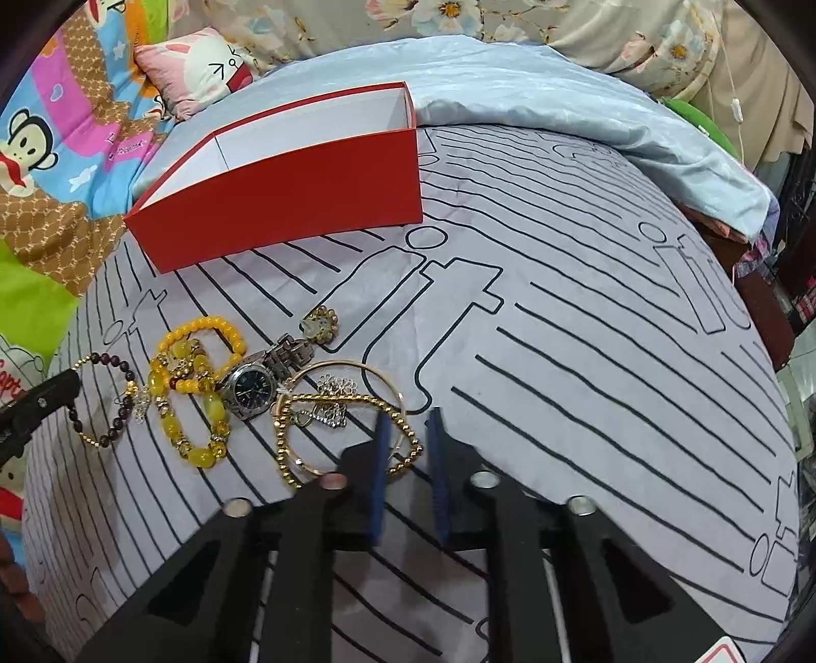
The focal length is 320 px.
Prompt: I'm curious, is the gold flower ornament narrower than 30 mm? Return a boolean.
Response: true

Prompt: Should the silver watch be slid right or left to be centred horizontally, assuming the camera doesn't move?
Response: right

